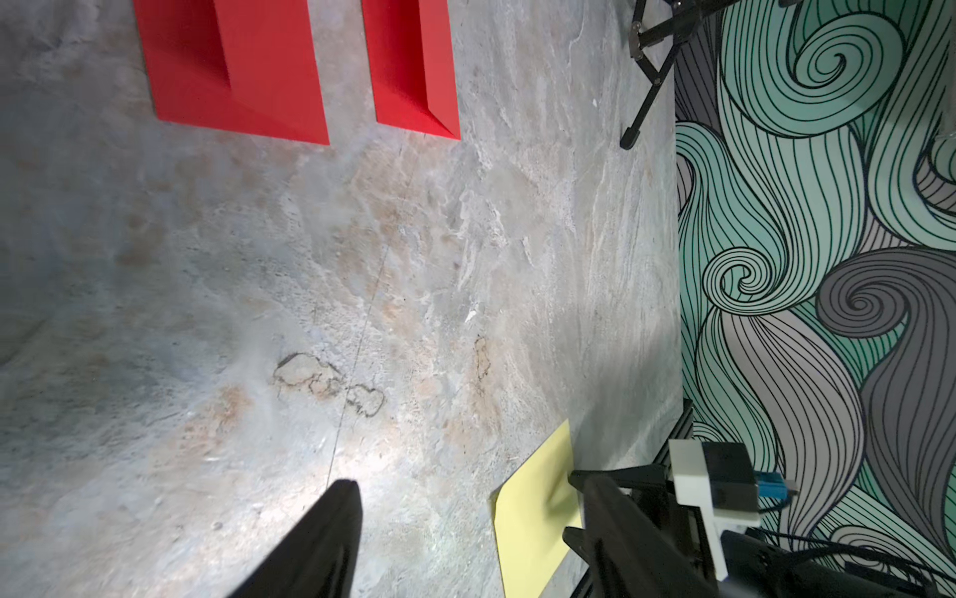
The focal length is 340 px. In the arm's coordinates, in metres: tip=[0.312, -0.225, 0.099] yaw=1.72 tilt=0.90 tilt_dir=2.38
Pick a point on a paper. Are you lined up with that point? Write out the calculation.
Paper: at (533, 523)
Where the gripper would land if lowered straight down: (334, 421)
Offset right in the picture ≈ 0.173 m
Offset up in the picture ≈ -0.119 m
Picture right, in the arm's axes = (cos(yaw), sin(yaw)) = (cos(1.72), sin(1.72)) = (-0.149, 0.989)
Picture up, in the arm's axes = (-sin(yaw), cos(yaw)) = (-0.989, -0.149)
Move = offset right · picture right + offset up · picture up = 0.173 · (-0.149, 0.989) + (-0.119) · (-0.989, -0.149) = (0.092, 0.189) m
Target = tip + move = (0.312, -0.225) + (0.092, 0.189) = (0.404, -0.036) m
Distance to move = √(0.092² + 0.189²) = 0.210 m
Lined up (within 0.02 m)? 0.210 ≥ 0.02, so no
